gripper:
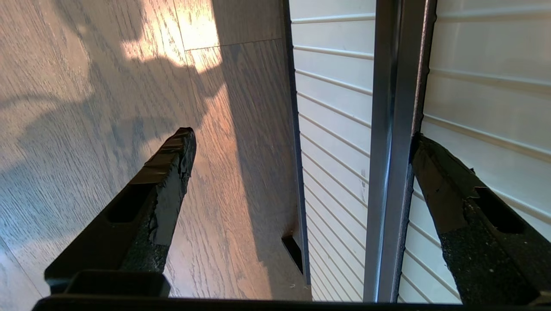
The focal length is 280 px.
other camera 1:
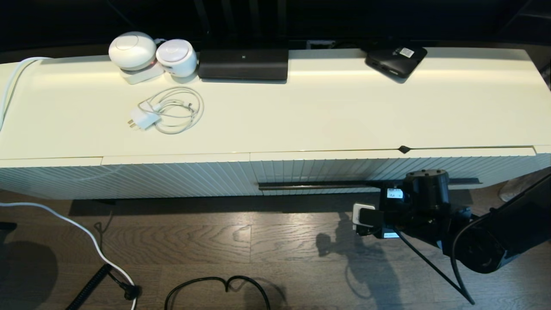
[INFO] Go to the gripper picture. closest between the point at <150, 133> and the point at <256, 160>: the point at <150, 133>
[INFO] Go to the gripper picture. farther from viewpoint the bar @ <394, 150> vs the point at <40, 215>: the point at <40, 215>
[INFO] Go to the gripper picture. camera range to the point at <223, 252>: 46 cm
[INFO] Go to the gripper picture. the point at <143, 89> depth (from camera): 32 cm
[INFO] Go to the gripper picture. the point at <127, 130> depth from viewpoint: 34 cm
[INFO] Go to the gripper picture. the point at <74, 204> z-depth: 35 cm
